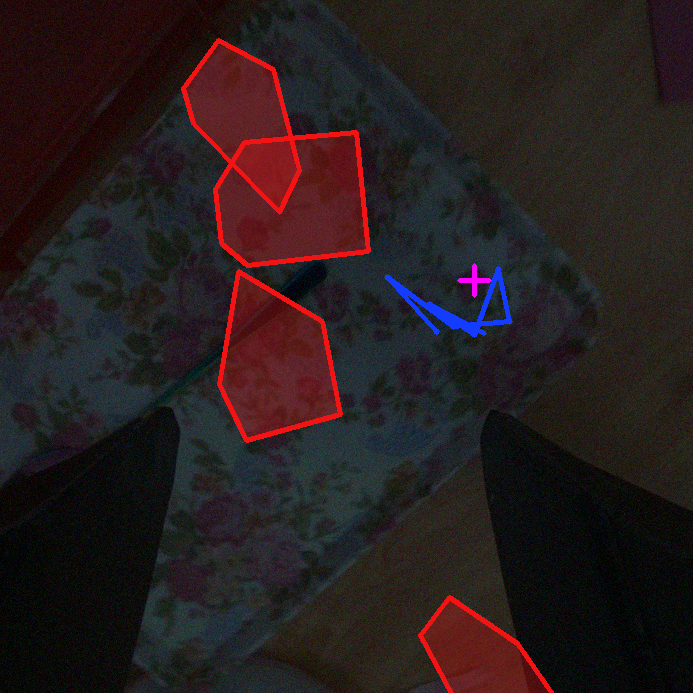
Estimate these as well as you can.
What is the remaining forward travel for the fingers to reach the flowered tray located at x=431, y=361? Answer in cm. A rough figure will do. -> 11cm
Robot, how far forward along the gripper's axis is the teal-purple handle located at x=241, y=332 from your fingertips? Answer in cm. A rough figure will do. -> 12cm
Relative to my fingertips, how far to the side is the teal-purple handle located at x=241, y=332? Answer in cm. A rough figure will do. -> 5cm to the left
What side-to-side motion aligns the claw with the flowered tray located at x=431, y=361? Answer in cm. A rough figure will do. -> 5cm to the right
